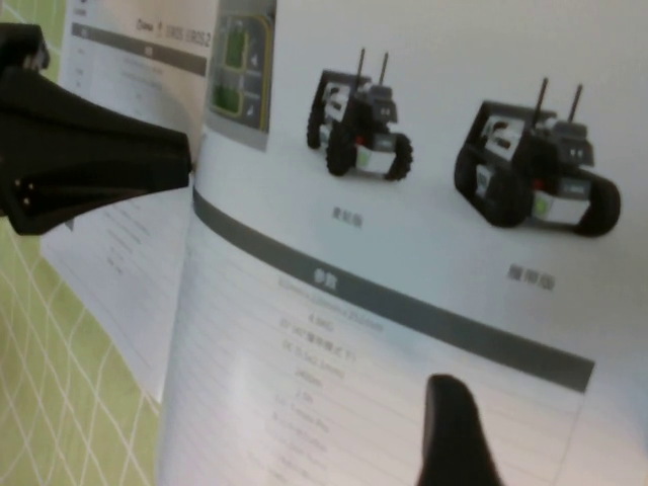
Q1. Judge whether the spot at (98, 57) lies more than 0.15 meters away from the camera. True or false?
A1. True

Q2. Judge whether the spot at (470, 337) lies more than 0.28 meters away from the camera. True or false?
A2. False

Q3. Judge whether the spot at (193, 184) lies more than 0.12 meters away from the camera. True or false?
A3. True

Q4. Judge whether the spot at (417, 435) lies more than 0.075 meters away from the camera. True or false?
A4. True

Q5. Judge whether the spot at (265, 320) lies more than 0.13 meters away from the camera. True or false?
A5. True

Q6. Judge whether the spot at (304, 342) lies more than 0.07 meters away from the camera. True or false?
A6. True

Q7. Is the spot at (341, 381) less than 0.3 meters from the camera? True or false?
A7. True

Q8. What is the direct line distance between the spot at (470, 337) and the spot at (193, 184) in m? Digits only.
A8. 0.115

